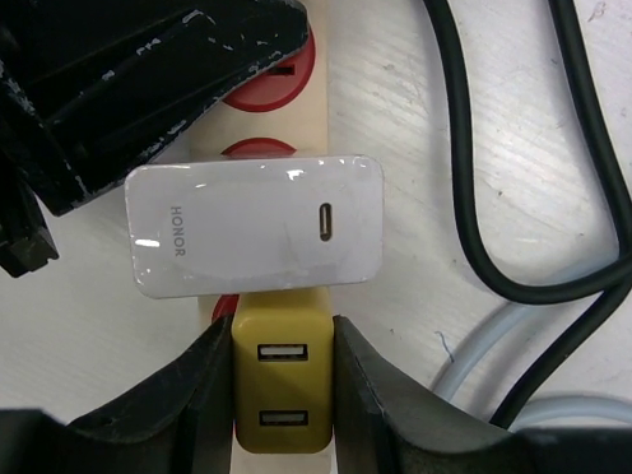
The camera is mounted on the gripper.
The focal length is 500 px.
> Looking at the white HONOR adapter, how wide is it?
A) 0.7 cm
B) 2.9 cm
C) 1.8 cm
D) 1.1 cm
B)
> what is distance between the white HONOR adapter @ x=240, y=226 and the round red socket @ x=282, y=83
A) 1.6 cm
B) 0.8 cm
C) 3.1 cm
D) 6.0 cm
D)
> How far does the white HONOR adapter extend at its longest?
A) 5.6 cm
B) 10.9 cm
A)
